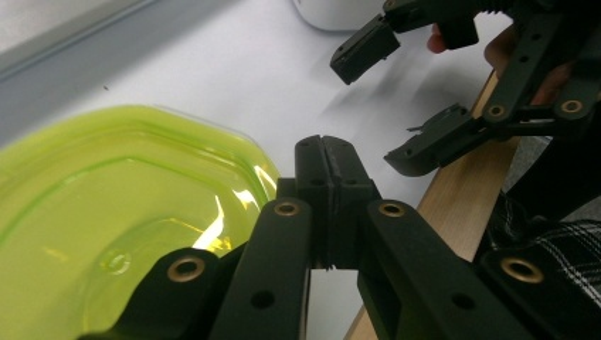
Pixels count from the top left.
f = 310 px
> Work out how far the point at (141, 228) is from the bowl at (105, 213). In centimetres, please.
Roughly 1.9cm in a straight line.
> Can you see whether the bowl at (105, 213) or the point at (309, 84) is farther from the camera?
It would be the point at (309, 84).
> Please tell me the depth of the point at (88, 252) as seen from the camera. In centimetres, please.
Looks like 13.2cm.
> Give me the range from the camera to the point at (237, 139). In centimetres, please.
It's roughly 18.6cm from the lens.
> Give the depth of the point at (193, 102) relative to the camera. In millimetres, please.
It's about 196mm away.
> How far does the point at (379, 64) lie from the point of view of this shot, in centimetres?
Maybe 24.0cm.
